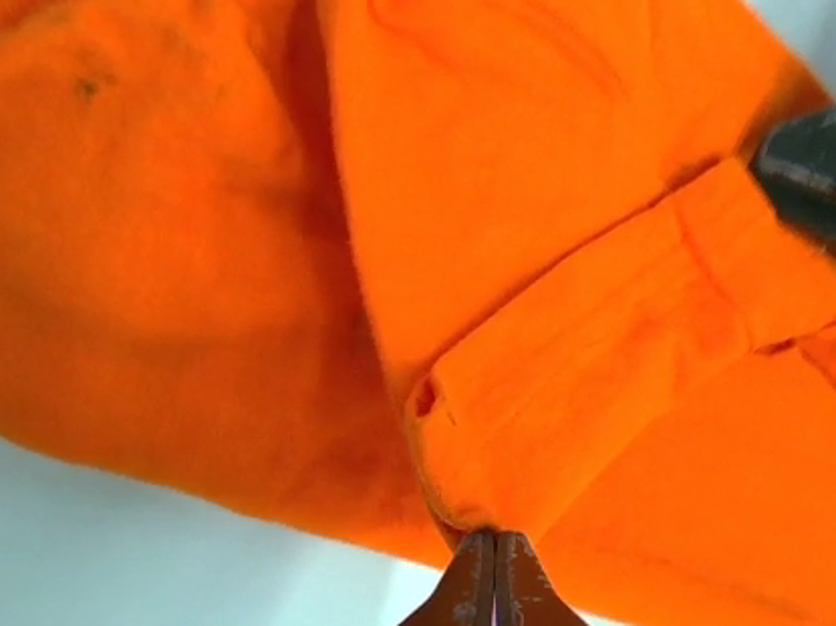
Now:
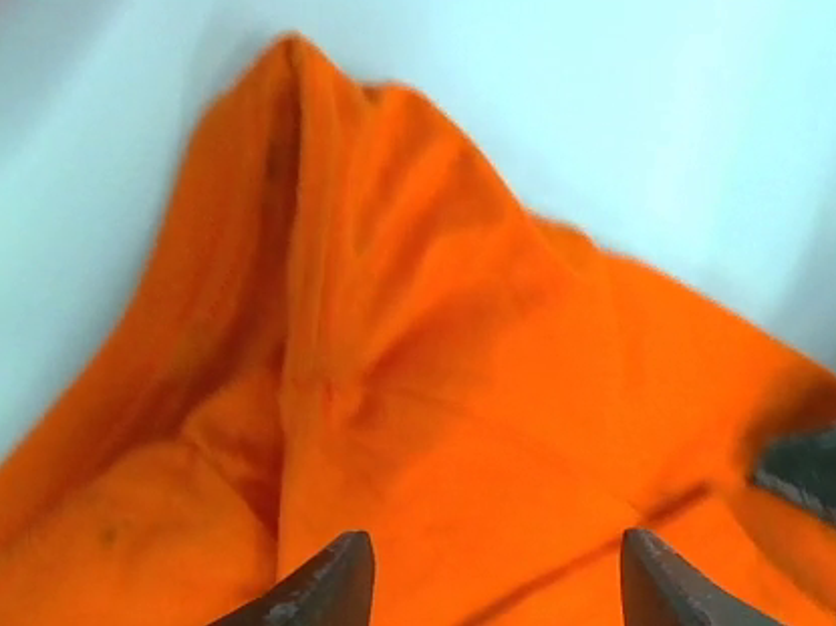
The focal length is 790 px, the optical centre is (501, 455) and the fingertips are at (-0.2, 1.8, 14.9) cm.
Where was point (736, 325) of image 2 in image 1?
[733, 0]
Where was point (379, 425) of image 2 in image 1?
[420, 8]
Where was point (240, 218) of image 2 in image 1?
out of view
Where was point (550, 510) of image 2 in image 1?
[588, 154]
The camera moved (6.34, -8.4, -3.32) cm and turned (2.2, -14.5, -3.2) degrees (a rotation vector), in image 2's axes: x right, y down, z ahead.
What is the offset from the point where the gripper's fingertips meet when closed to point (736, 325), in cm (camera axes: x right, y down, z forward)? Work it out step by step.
In image 1: (733, 0)
Lens distortion: small
With the camera's turn undone = (733, 0) rotated by (-2.2, 14.5, 3.2) degrees = (993, 9)
Parallax in y = 9 - 325 = -316 px
Pixels from centre = 9 - 455 = -446 px
Depth = (focal length * move down - pixels from centre * move ahead) / parallax = (790 * (-8.4) - (-446) * (-3.32)) / (-316) = (-6636 - 1480.72) / (-316) = -8116.72 / (-316) = 25.7 cm
Right of the camera = (x - centre x) * depth / focal length = (736 - 501) * 25.7 / 790 = 7.6 cm
Down from the camera = (y - centre y) * depth / focal length = (325 - 455) * 25.7 / 790 = -4.2 cm
Offset = (right, down, depth) - fingertips = (7.6, -4.2, 25.7) - (-0.2, 1.8, 14.9) = (7.8, -6.0, 10.8) cm
Would closing now pinch that exact spot? no
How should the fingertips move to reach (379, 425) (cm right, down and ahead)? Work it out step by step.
In image 1: (420, 8)
Lens distortion: small
With the camera's turn undone = (420, 8) rotated by (-2.2, 14.5, 3.2) degrees = (645, 45)
Parallax in y = 45 - 425 = -380 px
Pixels from centre = 45 - 455 = -410 px
Depth = (focal length * move down - pixels from centre * move ahead) / parallax = (790 * (-8.4) - (-410) * (-3.32)) / (-380) = (-6636 - 1361.2) / (-380) = -7997.2 / (-380) = 21.0 cm
Right of the camera = (x - centre x) * depth / focal length = (379 - 501) * 21.0 / 790 = -3.2 cm
Down from the camera = (y - centre y) * depth / focal length = (425 - 455) * 21.0 / 790 = -0.8 cm
Offset = (right, down, depth) - fingertips = (-3.2, -0.8, 21.0) - (-0.2, 1.8, 14.9) = (-3.0, -2.6, 6.1) cm
Would closing now pinch that exact spot? no
